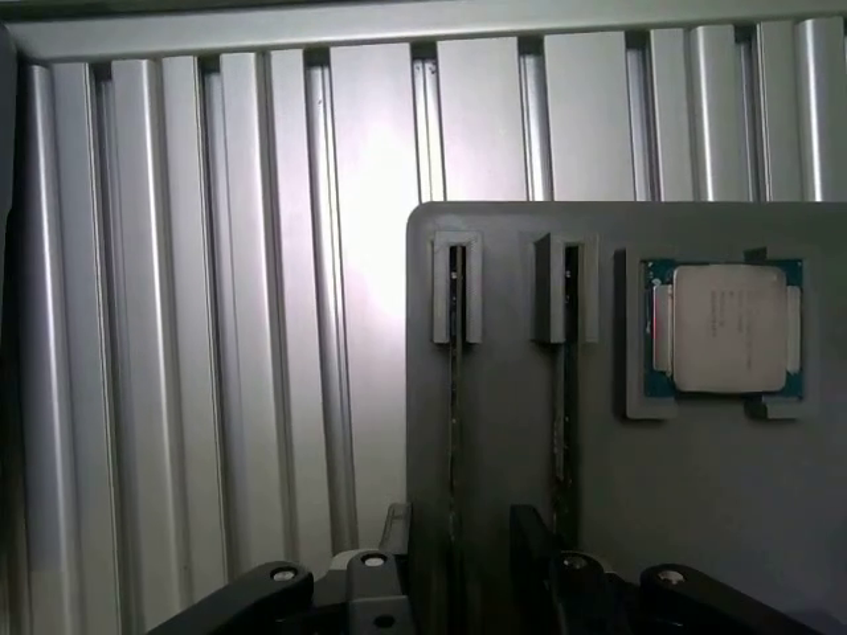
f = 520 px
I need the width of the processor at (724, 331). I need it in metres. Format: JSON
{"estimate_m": 0.051}

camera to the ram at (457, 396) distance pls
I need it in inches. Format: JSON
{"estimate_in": 7.1}

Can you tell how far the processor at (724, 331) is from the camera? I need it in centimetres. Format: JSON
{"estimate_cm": 17.0}

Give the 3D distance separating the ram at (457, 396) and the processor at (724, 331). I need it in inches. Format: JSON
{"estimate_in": 3.6}

